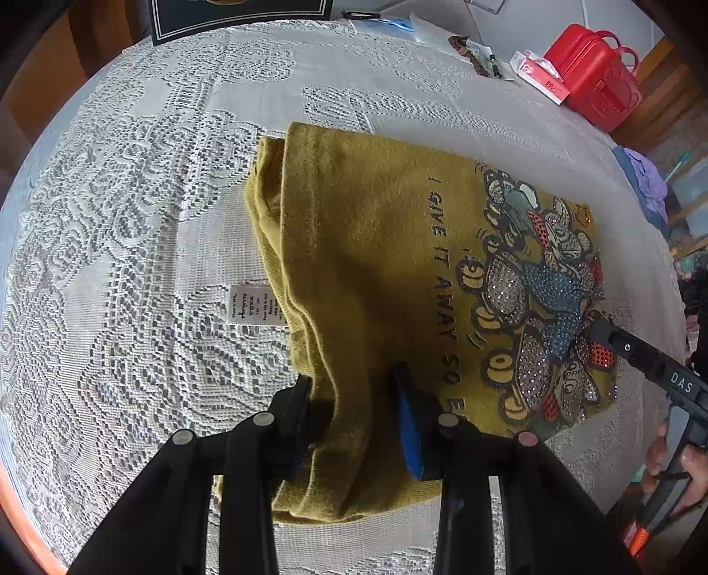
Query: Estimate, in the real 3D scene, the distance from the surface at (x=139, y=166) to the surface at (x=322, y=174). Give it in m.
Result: around 0.144 metres
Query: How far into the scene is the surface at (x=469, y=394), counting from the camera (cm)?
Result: around 11.3 centimetres
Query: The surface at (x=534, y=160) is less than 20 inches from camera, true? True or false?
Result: true
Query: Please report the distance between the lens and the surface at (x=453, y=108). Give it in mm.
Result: around 213 millimetres
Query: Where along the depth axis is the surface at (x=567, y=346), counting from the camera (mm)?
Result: around 124 millimetres
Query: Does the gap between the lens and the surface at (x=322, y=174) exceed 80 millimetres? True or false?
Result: true
